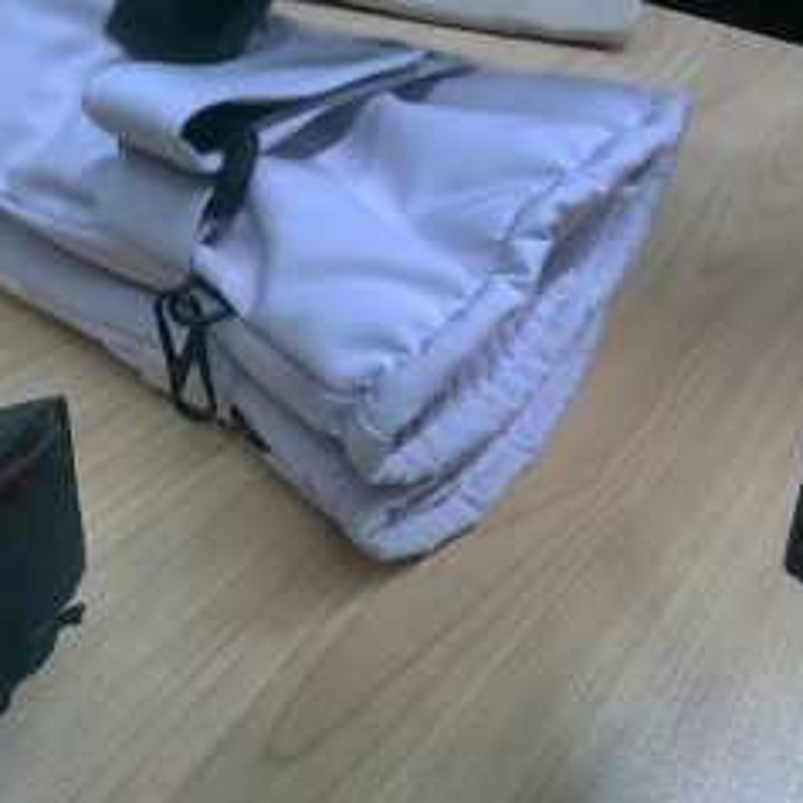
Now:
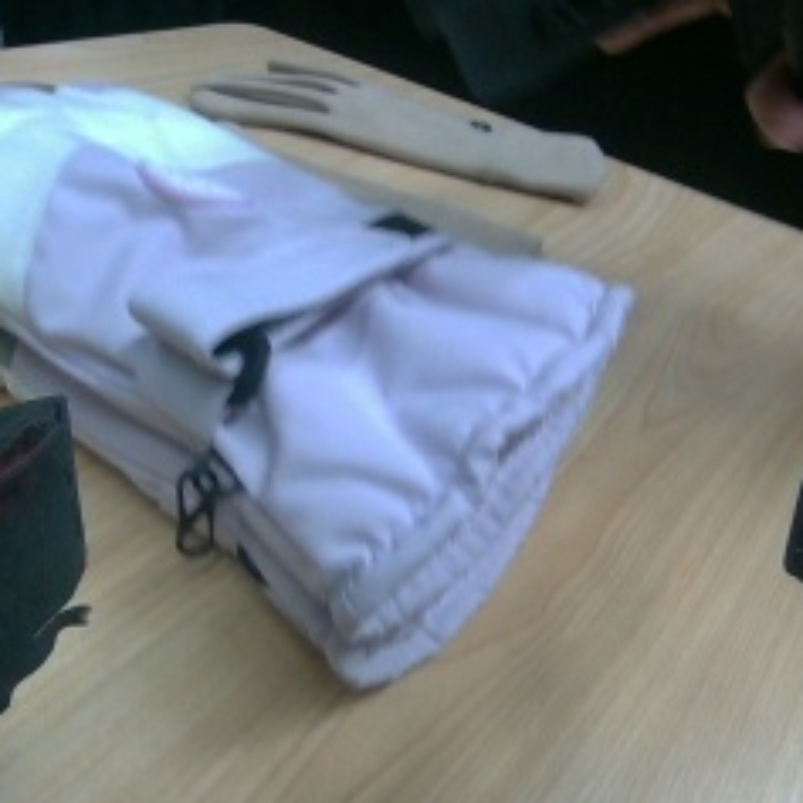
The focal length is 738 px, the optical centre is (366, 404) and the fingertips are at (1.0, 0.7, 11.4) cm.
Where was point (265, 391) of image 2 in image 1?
[254, 194]
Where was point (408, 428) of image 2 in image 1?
[433, 230]
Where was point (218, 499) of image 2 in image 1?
[209, 341]
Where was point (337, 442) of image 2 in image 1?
[344, 236]
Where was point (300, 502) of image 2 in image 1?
[301, 308]
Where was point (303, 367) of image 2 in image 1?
[301, 173]
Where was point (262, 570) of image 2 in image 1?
[262, 431]
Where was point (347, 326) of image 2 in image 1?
[353, 142]
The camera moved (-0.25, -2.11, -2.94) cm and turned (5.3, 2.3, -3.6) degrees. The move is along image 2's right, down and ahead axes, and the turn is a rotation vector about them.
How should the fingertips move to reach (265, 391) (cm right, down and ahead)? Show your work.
Match in image 1: (254, 194)
Lens distortion: small
Corrected for the turn = (254, 194) rotated by (-5.3, -2.3, 3.6) degrees = (237, 258)
Shift in y = 258 - 391 = -133 px
Pixels from centre = 258 - 404 = -146 px
Depth = (focal length × move down - pixels from centre × move ahead) / shift = (738 × (-2.11) - (-146) × (-2.94)) / (-133) = (-1557.18 - 429.24) / (-133) = -1986.42 / (-133) = 14.9 cm
Right of the camera = (x - centre x) × depth / focal length = (265 - 366) × 14.9 / 738 = -2.0 cm
Down from the camera = (y - centre y) × depth / focal length = (391 - 404) × 14.9 / 738 = -0.3 cm
From the fingertips = (right, down, depth) - fingertips = (-2.0, -0.3, 14.9) - (1.0, 0.7, 11.4) = (-3.0, -1.0, 3.5) cm
If I closed now, would that point be between the fingertips? no
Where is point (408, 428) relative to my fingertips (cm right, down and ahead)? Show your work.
Match in image 1: (433, 230)
Lens distortion: small
Corrected for the turn = (433, 230) rotated by (-5.3, -2.3, 3.6) degrees = (411, 305)
Shift in y = 305 - 428 = -123 px
Pixels from centre = 305 - 404 = -99 px
Depth = (focal length × move down - pixels from centre × move ahead) / shift = (738 × (-2.11) - (-99) × (-2.94)) / (-123) = (-1557.18 - 291.06) / (-123) = -1848.24 / (-123) = 15.0 cm
Right of the camera = (x - centre x) × depth / focal length = (408 - 366) × 15.0 / 738 = 0.9 cm
Down from the camera = (y - centre y) × depth / focal length = (428 - 404) × 15.0 / 738 = 0.5 cm
From the fingertips = (right, down, depth) - fingertips = (0.9, 0.5, 15.0) - (1.0, 0.7, 11.4) = (-0.1, -0.2, 3.6) cm
If I closed now, would that point be between the fingertips? no
